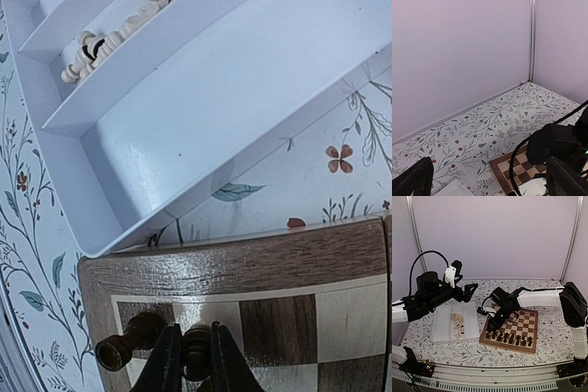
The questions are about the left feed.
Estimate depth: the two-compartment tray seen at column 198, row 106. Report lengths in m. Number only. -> 0.137
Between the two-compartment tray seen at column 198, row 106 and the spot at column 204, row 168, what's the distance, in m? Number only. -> 0.032
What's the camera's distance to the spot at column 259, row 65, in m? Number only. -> 0.126
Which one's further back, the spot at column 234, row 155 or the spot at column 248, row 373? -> spot at column 234, row 155
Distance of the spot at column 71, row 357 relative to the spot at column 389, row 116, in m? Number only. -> 0.248
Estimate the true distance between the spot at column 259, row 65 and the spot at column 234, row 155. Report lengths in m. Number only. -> 0.063
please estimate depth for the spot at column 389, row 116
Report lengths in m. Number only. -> 0.105
